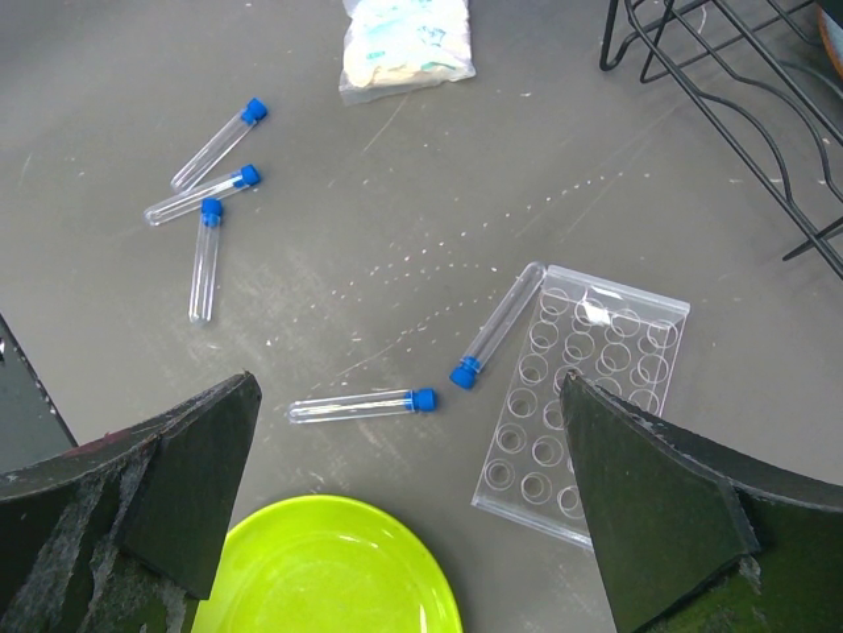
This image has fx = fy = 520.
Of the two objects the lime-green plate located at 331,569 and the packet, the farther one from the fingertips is the packet.
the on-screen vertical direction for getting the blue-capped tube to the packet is up
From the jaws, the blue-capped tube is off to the left as seen in the photo.
